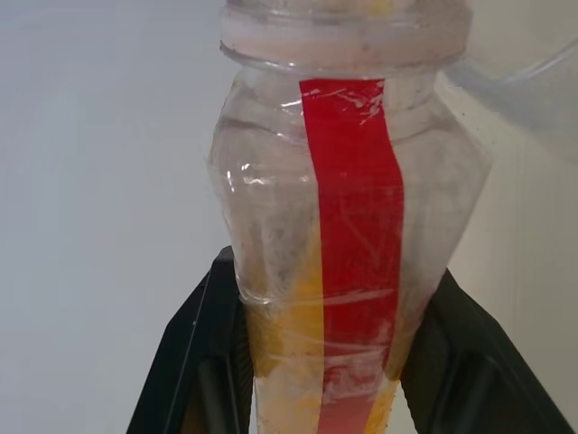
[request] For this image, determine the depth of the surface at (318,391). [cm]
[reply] Judging by eye, the surface at (318,391) is 7.0 centimeters from the camera.
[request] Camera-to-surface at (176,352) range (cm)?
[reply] The scene depth at the surface at (176,352) is 5.9 centimeters.
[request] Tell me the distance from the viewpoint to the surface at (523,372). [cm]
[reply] The camera is separated from the surface at (523,372) by 6.3 centimeters.
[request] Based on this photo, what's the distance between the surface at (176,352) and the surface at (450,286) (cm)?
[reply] The 3D distance between the surface at (176,352) and the surface at (450,286) comes to 5.1 centimeters.
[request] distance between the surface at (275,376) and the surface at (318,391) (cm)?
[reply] Between the surface at (275,376) and the surface at (318,391), the distance is 0.9 centimeters.
